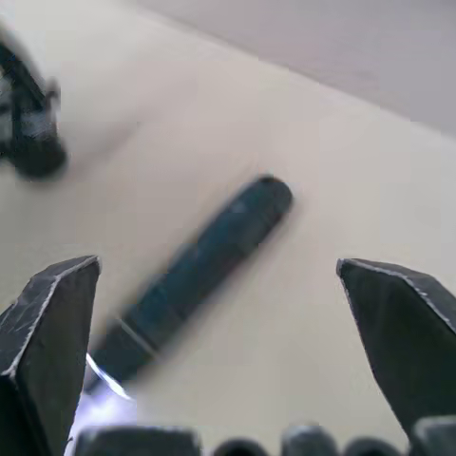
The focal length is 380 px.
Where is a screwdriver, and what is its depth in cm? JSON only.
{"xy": [198, 261], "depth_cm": 23.4}
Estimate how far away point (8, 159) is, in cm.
26.2
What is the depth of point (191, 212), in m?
0.266
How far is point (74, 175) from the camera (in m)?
0.302
